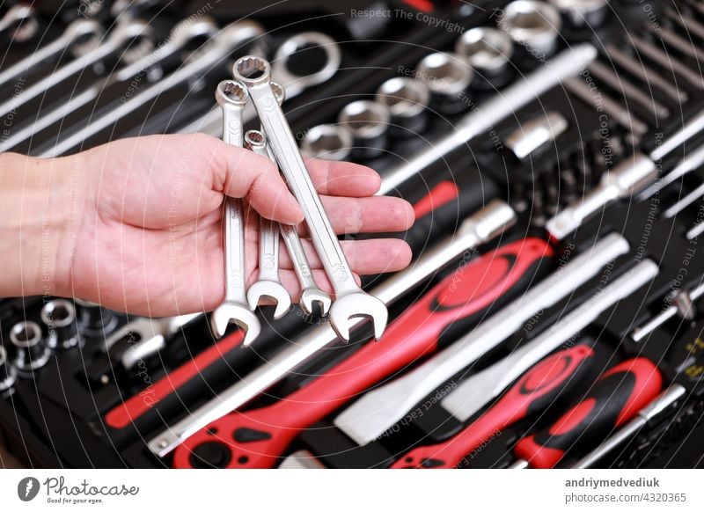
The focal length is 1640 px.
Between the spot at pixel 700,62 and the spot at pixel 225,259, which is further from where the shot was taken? The spot at pixel 700,62
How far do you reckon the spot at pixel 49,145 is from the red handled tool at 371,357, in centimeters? ~23.7 centimeters
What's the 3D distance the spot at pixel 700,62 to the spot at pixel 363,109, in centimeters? ~20.3 centimeters
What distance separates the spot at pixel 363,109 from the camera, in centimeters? ~95.4 centimeters
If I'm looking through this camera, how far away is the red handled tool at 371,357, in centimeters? ~86.8 centimeters
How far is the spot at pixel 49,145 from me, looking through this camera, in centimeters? ~95.4 centimeters
